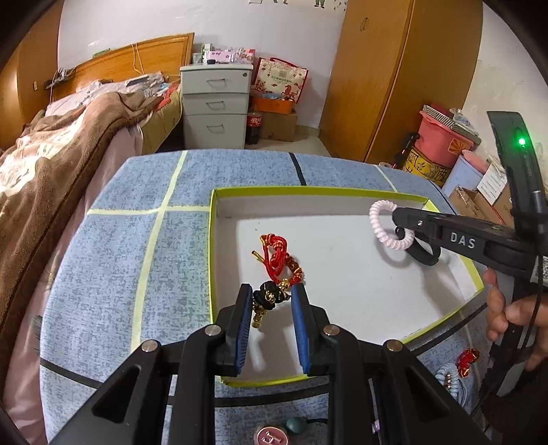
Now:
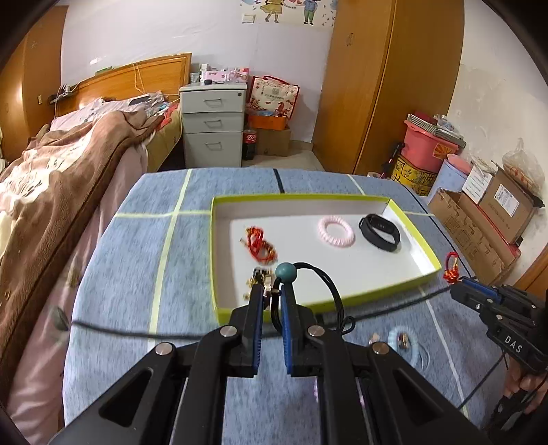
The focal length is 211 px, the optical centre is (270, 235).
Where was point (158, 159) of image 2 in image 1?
[155, 142]
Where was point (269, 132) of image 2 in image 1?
[274, 116]
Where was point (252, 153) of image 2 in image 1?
[257, 137]
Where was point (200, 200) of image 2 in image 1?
[196, 191]
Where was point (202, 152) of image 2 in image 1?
[203, 135]
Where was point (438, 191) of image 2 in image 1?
[456, 188]
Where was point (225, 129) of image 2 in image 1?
[229, 111]
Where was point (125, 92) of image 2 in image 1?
[123, 73]
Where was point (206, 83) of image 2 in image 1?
[208, 63]
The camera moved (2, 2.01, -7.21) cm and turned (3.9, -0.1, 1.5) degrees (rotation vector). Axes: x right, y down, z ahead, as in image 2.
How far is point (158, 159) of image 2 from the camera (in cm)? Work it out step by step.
Same point in image 1: (155, 142)
Lens distortion: too large to triangulate
Depth by eye ≈ 86.9 cm
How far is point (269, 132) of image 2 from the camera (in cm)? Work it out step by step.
Same point in image 1: (274, 116)
Lens distortion: too large to triangulate
Depth by eye ≈ 142.7 cm
